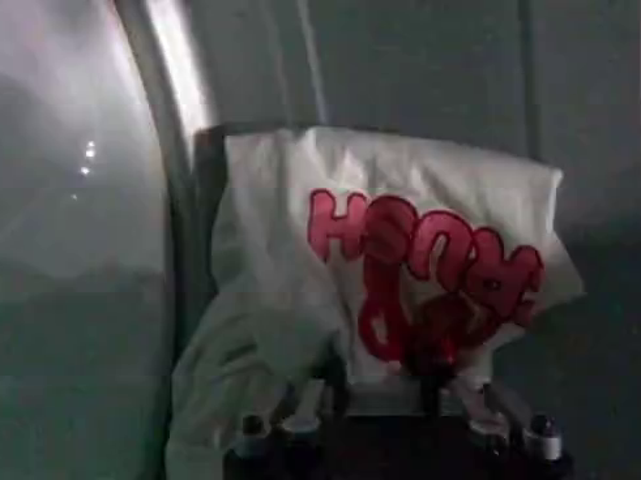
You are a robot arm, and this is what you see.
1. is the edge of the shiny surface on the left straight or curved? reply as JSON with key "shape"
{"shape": "curved"}
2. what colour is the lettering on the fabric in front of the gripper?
red
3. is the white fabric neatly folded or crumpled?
crumpled
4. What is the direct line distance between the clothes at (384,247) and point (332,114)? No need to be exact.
5 cm
